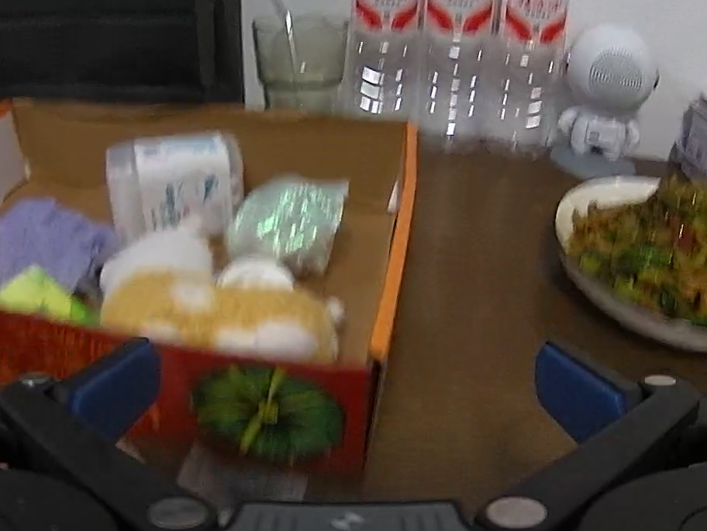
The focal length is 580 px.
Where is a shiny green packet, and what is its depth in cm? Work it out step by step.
Pixel: (290, 223)
Opposite edges: (238, 208), (337, 233)
Size in the image = sqrt((337 - 238)^2 + (233 - 208)^2) = 102 px
True size: about 5.6 cm
Depth = focal length * true size / size in the image = 580 * 5.6 / 102 = 31.8 cm
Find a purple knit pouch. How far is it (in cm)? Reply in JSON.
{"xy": [53, 238], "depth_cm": 32.5}
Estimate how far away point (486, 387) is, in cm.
26.6
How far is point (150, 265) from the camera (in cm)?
25.5
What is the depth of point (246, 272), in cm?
27.9
